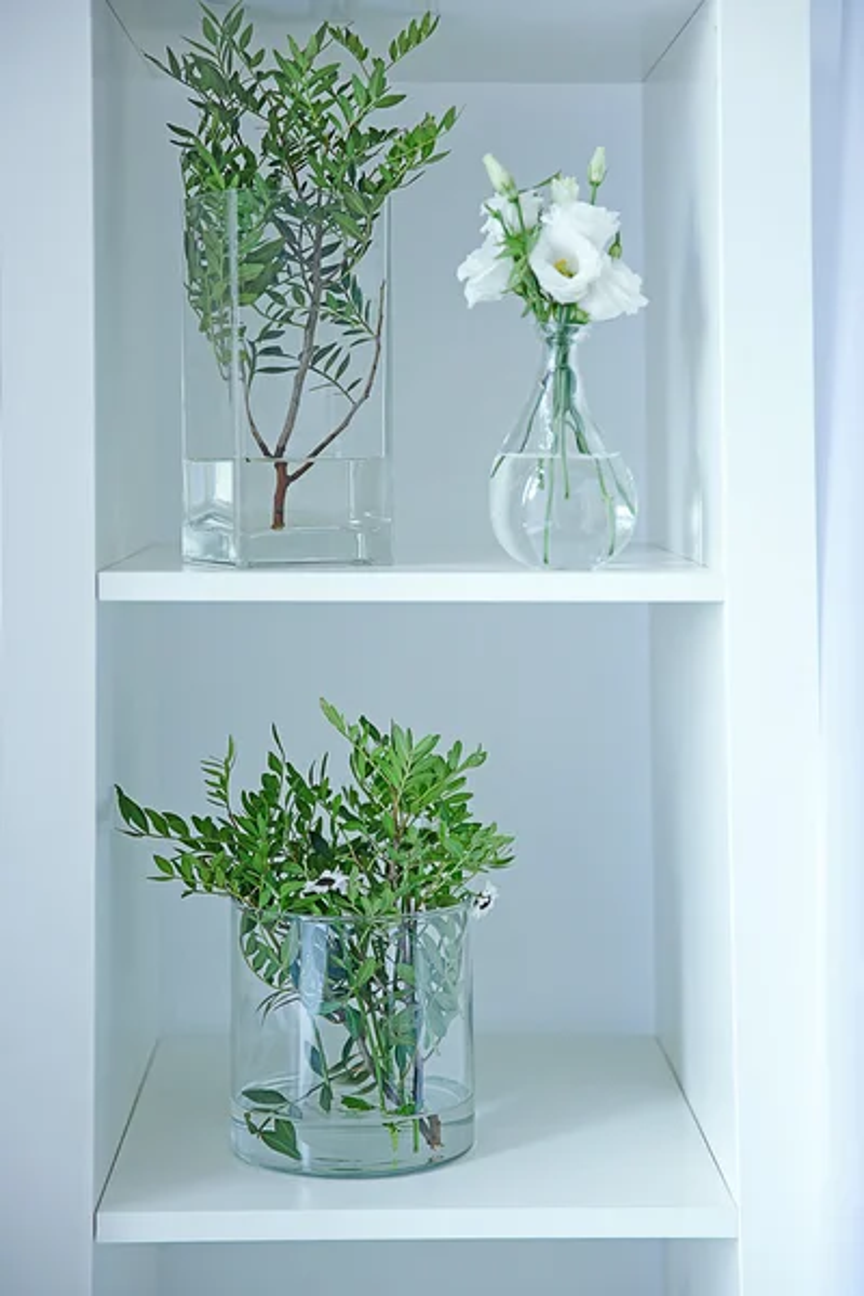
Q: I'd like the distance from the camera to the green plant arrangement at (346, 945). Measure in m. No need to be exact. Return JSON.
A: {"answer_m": 1.4}
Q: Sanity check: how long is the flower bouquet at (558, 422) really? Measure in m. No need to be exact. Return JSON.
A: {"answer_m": 0.2}
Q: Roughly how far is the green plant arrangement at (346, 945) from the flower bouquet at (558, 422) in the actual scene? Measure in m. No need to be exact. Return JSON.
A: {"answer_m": 0.3}
